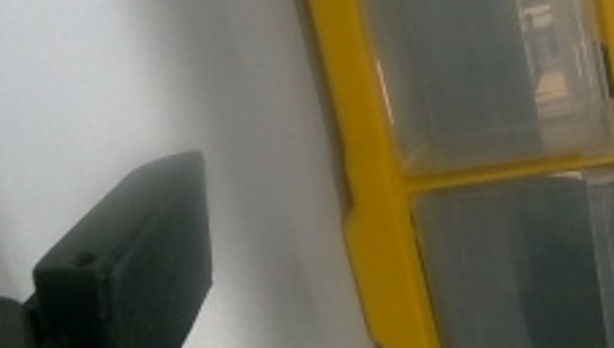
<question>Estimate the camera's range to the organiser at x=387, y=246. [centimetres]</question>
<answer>~22.9 centimetres.</answer>
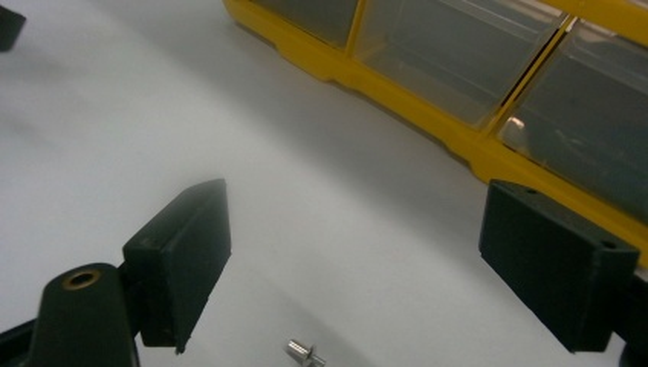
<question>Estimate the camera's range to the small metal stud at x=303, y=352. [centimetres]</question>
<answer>~13.6 centimetres.</answer>
